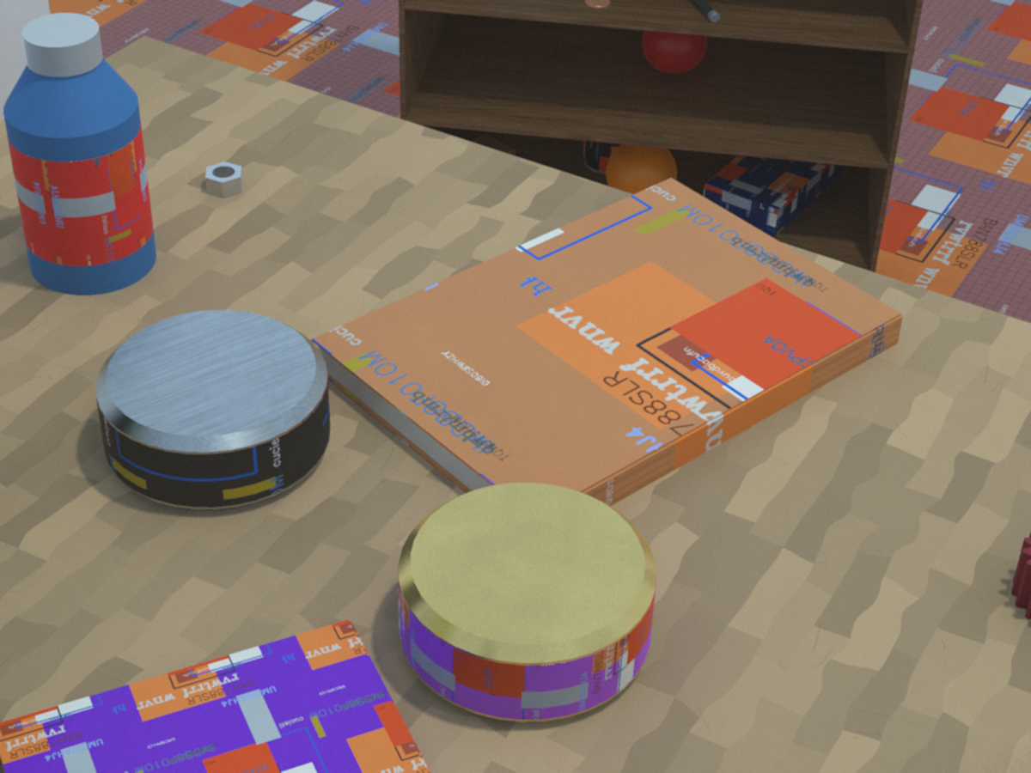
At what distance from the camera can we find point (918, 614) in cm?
62.4

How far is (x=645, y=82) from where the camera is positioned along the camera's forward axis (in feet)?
6.616

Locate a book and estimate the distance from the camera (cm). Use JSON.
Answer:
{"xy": [607, 348], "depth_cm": 71.7}

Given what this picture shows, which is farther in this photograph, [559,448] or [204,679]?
[559,448]

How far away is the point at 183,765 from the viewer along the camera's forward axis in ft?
1.810

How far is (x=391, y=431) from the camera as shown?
695mm

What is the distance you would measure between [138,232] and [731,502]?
0.278m

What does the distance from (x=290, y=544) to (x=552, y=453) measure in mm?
101

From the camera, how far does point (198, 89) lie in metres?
0.906

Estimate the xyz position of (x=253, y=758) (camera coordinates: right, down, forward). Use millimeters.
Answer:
(-80, 115, 555)

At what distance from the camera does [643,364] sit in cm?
70.9

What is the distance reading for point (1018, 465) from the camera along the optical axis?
0.689m

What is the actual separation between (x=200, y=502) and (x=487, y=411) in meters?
0.113

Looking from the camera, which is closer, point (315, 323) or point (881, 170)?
point (315, 323)

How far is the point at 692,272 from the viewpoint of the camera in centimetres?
76.1

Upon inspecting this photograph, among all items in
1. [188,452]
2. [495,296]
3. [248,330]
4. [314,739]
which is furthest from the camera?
[495,296]

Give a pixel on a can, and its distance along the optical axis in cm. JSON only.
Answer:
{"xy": [214, 410], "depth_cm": 64.8}

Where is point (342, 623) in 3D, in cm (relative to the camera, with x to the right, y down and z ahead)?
(-5.8, 7.9, 60.1)

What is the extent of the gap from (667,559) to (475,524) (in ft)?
0.262
